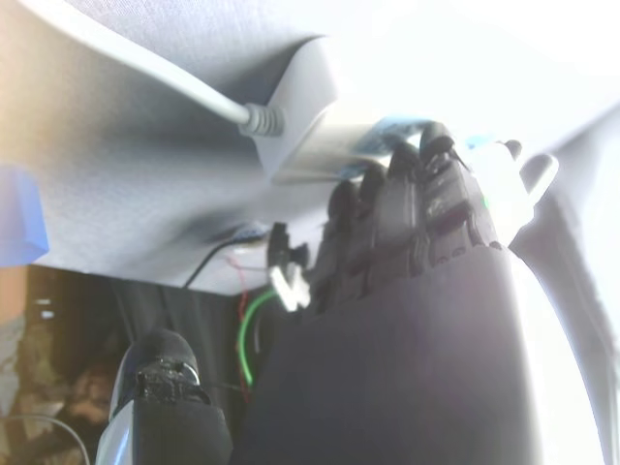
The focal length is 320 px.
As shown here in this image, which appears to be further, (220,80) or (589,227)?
(589,227)

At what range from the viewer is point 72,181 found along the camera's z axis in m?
0.15

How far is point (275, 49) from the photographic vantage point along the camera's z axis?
0.13 metres

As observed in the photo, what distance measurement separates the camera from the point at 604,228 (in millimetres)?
563

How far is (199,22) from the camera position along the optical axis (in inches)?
4.08

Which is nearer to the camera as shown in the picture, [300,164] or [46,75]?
[46,75]

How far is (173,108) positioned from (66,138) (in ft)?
0.14

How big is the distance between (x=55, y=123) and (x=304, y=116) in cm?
9.5

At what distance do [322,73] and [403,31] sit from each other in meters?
0.05

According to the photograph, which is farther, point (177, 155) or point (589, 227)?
point (589, 227)

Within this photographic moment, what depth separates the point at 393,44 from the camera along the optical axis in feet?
0.49

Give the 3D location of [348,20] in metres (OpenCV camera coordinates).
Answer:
(0.007, -0.090, 0.125)

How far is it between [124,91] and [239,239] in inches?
7.78

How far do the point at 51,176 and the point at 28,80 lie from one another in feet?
0.20

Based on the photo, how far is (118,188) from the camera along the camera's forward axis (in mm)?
176

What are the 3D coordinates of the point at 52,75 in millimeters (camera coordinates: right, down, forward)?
(-91, -56, 101)

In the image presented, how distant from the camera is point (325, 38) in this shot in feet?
0.42

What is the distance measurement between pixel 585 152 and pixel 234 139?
0.59 metres

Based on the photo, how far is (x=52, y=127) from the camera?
120 millimetres

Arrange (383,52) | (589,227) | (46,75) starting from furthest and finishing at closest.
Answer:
1. (589,227)
2. (383,52)
3. (46,75)

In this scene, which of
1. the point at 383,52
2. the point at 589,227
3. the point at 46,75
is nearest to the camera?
the point at 46,75

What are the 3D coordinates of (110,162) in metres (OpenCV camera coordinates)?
(-0.106, -0.041, 0.153)

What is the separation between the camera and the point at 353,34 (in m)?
0.13
